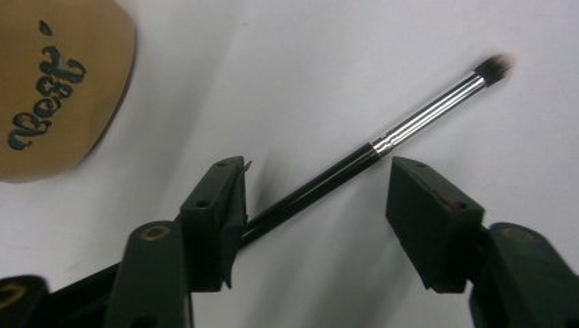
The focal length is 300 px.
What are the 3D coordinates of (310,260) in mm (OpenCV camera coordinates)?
(8, 36, 111)

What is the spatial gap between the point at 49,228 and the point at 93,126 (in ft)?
0.183

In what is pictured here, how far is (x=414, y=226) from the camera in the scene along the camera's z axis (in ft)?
0.256

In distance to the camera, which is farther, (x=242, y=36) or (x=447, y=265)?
(x=242, y=36)

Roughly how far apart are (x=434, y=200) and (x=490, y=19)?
0.073m

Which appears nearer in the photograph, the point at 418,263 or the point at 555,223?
the point at 418,263

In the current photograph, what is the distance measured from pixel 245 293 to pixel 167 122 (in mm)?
74

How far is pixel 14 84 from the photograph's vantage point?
7.7 centimetres

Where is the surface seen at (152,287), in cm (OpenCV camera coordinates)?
(-2.3, 2.1, 5.0)

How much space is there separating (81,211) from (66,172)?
0.018 meters

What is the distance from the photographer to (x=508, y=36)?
0.098m

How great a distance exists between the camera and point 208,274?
0.231ft

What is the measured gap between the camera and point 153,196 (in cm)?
11.9

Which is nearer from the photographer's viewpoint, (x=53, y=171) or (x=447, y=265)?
(x=447, y=265)

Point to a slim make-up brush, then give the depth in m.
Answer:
[369,155], 0.103 m

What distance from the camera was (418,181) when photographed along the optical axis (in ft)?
0.249

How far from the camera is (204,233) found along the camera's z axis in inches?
2.64

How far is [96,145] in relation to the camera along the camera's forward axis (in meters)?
0.122
